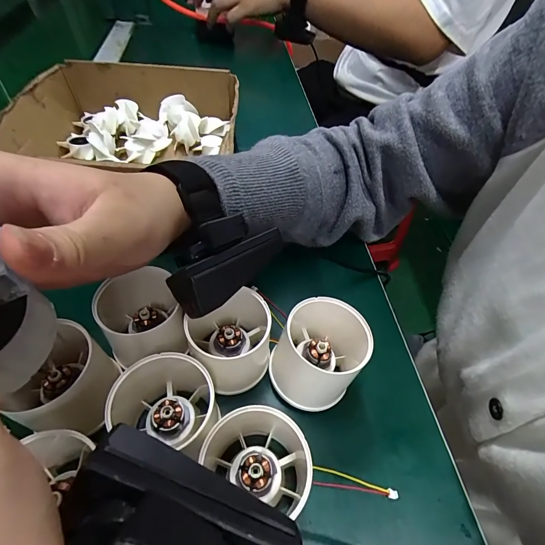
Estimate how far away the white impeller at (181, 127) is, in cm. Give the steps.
Endpoints: (167, 97), (196, 146)
Physical size ≈ 6.7 cm
Size in pixels = √((196 - 167)² + (146 - 97)²) = 57 px
Focal length ≈ 330 px
Distance from the camera = focal length · physical size / size in pixels = 330 · 6.7 / 57 = 38.8 cm
